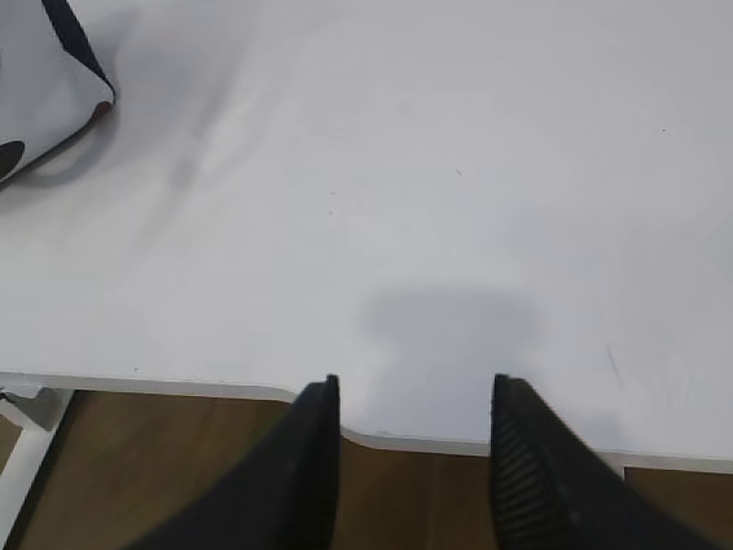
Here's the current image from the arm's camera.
[INFO] in-plane offset from the gripper axis to the lunch bag near (39,78): 25.1 cm left and 2.1 cm up
[INFO] jaw tips to the lunch bag near (39,78) forward along the tool axis: 37.2 cm
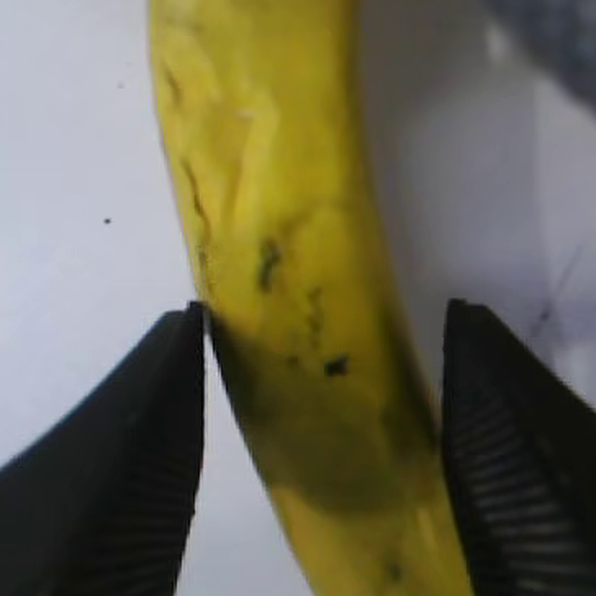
[INFO] in-plane offset from the gripper axis to the banana near (277,121): 0.5 cm left and 3.8 cm up
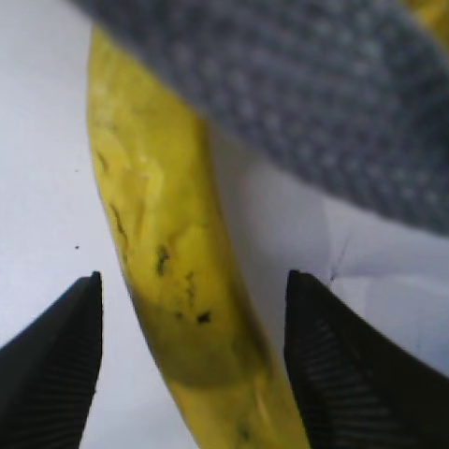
[INFO] in-plane offset from the gripper axis to the banana near (175,282): 0.4 cm left and 1.1 cm up
